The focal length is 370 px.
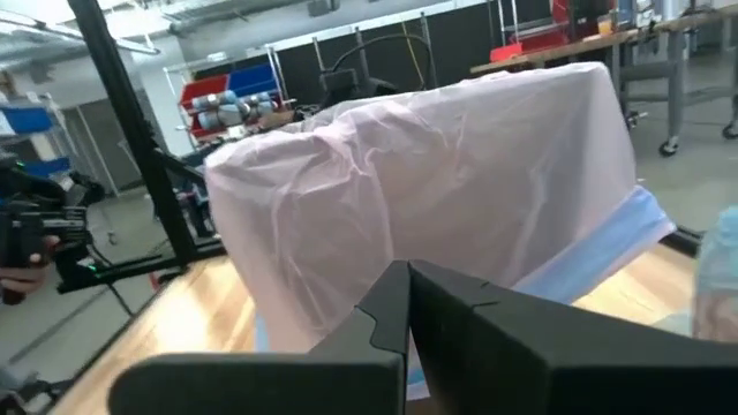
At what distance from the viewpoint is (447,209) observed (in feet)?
0.550

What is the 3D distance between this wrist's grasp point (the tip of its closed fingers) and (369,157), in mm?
68

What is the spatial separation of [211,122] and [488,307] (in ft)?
9.434

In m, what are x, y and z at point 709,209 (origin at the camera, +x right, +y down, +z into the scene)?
(1.842, -0.002, 2.007)

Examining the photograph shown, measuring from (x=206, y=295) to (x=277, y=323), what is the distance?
49.1 cm

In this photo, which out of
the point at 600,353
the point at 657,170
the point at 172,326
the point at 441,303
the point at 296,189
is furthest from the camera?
the point at 657,170

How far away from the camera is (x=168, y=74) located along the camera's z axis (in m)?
4.781

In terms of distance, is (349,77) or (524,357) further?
(349,77)

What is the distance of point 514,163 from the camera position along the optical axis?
169mm

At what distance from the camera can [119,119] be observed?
680 millimetres

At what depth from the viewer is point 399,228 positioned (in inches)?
6.56

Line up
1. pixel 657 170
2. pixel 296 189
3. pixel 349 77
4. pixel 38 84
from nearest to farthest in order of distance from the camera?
pixel 296 189
pixel 349 77
pixel 657 170
pixel 38 84

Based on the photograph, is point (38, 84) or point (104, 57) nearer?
point (104, 57)

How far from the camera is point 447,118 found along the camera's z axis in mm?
166

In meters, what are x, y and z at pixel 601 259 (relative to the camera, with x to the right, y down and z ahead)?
(0.111, 0.024, 0.179)

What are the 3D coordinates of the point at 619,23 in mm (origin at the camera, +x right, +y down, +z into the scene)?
(2169, -1621, 3215)

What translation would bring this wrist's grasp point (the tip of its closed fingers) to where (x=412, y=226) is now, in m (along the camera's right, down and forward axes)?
(0.008, -0.011, 0.058)

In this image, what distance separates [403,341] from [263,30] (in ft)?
17.328

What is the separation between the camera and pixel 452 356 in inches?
2.28

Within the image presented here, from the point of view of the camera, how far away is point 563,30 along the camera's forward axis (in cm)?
364.1

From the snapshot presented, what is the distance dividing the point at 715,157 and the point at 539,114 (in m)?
3.417

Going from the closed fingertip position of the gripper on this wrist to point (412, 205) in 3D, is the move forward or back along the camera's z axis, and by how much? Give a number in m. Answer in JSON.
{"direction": "forward", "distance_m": 0.058}

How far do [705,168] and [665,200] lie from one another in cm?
59.7

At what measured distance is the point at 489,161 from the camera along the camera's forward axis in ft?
0.549

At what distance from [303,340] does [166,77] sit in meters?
5.604

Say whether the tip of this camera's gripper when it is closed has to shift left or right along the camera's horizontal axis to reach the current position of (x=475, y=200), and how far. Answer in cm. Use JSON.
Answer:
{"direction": "right", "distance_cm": 3.7}
